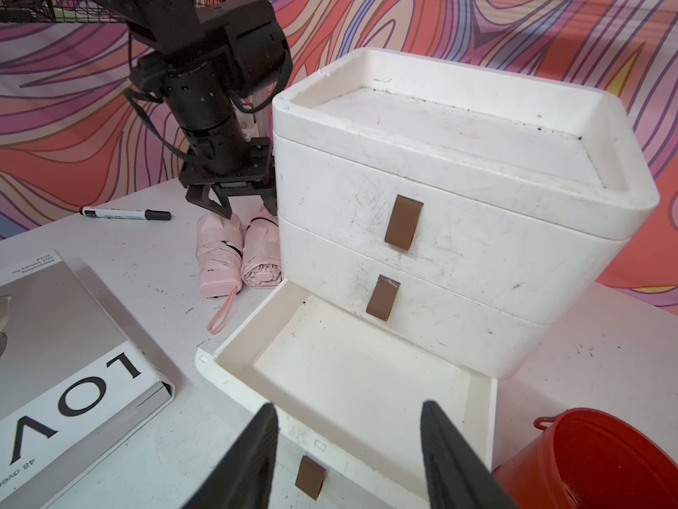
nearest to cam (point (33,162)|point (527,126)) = point (527,126)
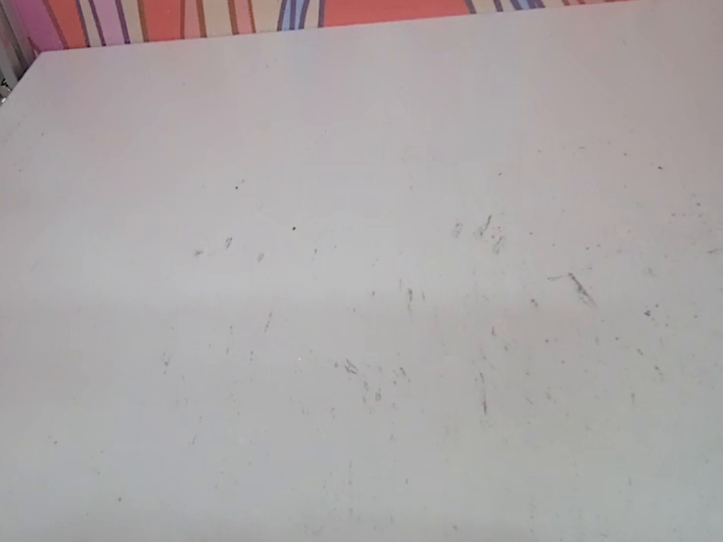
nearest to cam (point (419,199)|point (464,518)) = point (464,518)
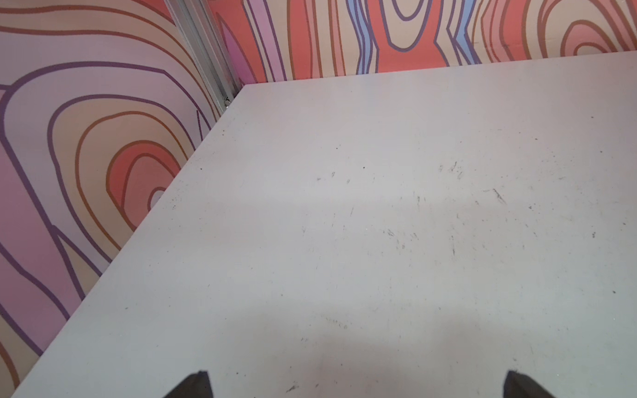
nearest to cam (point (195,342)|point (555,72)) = point (195,342)
